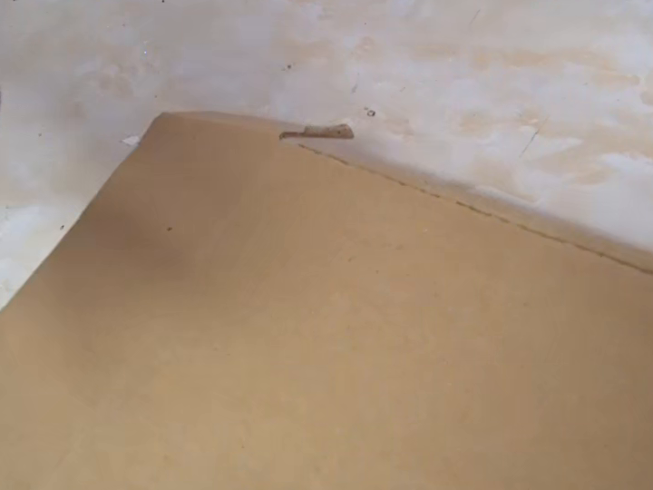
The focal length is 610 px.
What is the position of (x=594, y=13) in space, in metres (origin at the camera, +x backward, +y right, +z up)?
(-0.245, 0.101, 0.080)

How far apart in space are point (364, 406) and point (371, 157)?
12.4cm

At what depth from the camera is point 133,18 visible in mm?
305

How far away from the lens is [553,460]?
10.5 centimetres

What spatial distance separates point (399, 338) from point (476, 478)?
0.098 feet

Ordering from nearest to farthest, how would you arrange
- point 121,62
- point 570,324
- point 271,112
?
point 570,324
point 271,112
point 121,62

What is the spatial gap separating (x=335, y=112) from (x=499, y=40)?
0.068 meters

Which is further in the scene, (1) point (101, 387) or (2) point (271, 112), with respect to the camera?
(2) point (271, 112)

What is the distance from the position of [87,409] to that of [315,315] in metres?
0.053

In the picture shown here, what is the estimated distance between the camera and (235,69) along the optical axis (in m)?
0.269

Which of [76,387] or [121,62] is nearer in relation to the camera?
[76,387]

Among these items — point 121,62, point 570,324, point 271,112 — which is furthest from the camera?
point 121,62

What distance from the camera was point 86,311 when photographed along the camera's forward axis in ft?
0.473

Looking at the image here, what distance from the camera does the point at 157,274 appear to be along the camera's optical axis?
0.475 ft

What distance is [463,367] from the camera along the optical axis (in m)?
0.117

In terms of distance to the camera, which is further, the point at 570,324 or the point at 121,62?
the point at 121,62

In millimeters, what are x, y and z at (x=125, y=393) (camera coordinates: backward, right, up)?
(-128, -43, -30)

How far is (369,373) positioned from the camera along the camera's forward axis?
0.120m

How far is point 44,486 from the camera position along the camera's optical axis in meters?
0.120

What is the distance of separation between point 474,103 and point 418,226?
0.108 metres

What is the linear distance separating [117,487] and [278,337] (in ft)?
0.141

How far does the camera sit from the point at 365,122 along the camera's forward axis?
0.775 feet

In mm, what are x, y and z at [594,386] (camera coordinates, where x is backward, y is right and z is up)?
(-111, 49, -25)
